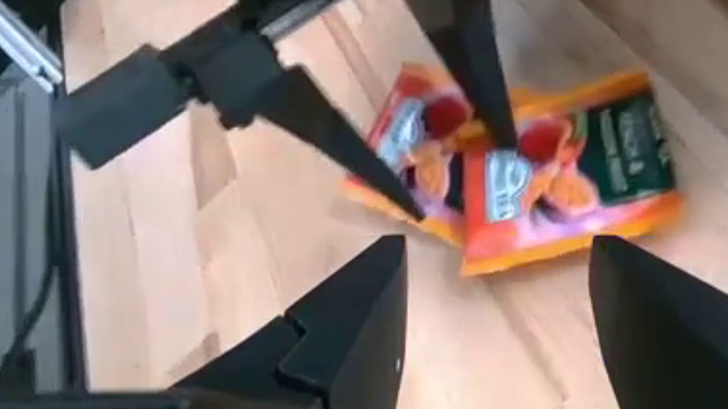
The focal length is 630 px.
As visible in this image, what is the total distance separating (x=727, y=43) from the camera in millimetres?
190

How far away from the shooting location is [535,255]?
206 mm

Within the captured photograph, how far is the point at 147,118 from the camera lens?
186mm

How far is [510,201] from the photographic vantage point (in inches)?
8.55

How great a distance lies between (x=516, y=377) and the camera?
20.5cm

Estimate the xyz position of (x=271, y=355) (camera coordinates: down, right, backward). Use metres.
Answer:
(0.015, -0.009, -0.067)

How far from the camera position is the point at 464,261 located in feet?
0.727

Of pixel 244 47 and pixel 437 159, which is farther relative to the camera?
pixel 437 159

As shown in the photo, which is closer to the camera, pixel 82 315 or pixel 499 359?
pixel 499 359

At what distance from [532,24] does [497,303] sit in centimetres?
11.5

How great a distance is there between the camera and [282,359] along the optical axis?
0.216 ft

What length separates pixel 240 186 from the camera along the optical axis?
0.337 metres

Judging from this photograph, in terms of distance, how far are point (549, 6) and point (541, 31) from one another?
1.2cm

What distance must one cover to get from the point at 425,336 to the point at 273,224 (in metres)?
0.107

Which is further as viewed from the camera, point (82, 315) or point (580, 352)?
point (82, 315)

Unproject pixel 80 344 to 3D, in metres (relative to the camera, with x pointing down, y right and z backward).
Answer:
(0.077, -0.156, -0.380)

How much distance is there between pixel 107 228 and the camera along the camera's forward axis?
408 mm

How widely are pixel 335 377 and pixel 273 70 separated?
0.143 metres

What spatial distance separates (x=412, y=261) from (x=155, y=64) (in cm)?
11.8

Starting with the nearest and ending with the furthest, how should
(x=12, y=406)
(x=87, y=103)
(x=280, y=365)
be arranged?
1. (x=12, y=406)
2. (x=280, y=365)
3. (x=87, y=103)

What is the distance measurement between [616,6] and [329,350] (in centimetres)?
20.5

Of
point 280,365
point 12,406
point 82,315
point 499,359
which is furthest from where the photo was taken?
point 82,315

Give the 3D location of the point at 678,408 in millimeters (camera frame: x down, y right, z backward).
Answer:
(24, 38, -72)
